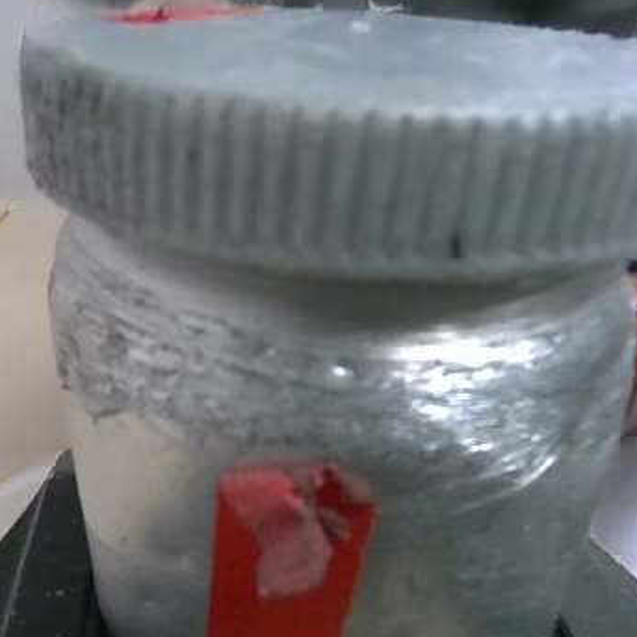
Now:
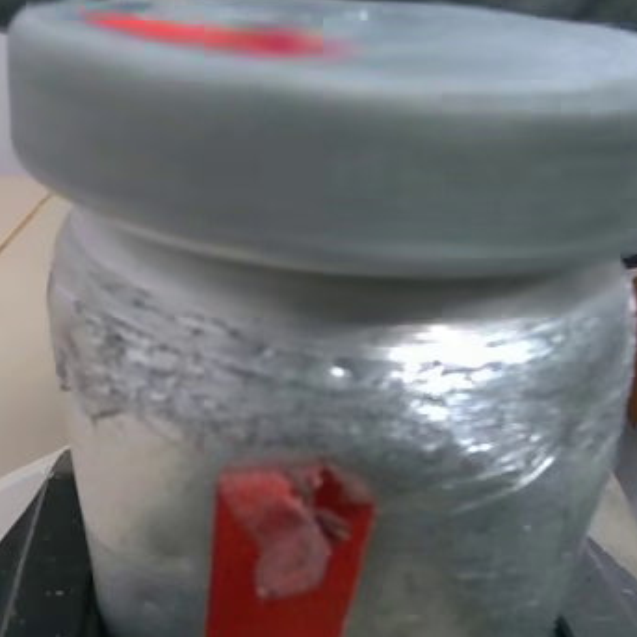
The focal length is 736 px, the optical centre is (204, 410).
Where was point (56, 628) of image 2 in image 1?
on the gripper
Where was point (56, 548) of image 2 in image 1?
on the gripper
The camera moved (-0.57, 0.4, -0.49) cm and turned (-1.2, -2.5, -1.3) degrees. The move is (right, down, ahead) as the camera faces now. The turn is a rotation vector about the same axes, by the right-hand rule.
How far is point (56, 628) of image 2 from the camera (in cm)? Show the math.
Match in image 1: it moves with the camera, so can't triangulate
Depth ≈ 6.1 cm
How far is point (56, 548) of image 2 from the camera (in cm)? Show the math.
Match in image 1: it moves with the camera, so can't triangulate
Depth ≈ 6.8 cm
